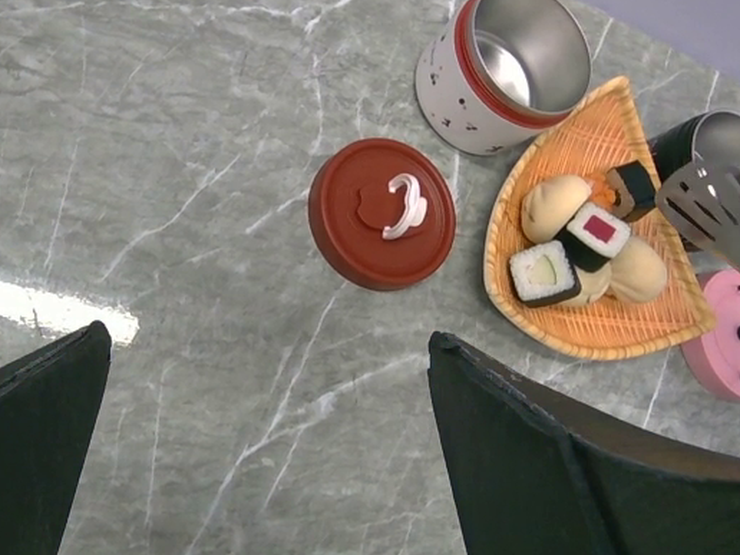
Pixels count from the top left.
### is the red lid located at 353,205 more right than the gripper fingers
Yes

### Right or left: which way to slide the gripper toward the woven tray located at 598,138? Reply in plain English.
I'd say right.

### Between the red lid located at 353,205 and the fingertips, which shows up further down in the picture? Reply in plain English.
The fingertips are further down in the picture.

